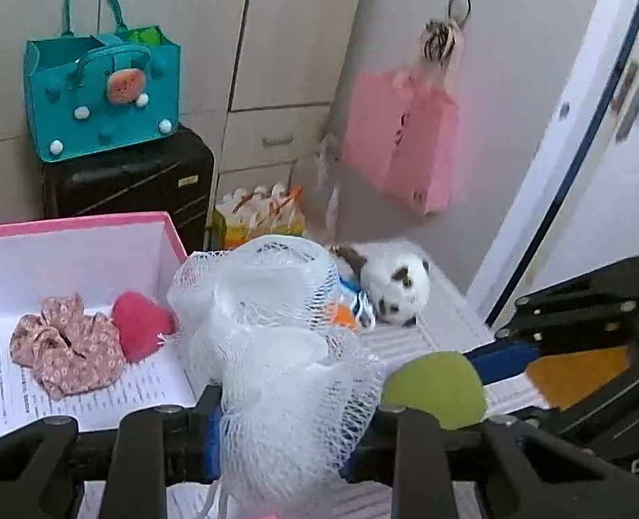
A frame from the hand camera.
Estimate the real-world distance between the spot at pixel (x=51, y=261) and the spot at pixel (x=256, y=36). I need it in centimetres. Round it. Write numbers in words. Ninety-one centimetres
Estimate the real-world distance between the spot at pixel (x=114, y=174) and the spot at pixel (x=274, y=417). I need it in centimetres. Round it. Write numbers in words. Eighty-eight centimetres
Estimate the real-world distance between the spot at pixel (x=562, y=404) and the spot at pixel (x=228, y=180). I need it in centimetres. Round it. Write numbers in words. One hundred twenty-two centimetres
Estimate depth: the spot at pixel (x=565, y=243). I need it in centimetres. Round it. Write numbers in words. One hundred ten centimetres
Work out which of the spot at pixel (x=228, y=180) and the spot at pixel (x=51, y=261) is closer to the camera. The spot at pixel (x=51, y=261)
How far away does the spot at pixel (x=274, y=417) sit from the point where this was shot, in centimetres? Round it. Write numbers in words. Eleven centimetres
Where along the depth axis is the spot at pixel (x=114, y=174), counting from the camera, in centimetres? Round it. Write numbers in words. Eighty-eight centimetres
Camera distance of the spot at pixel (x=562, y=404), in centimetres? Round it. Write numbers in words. One hundred forty-three centimetres
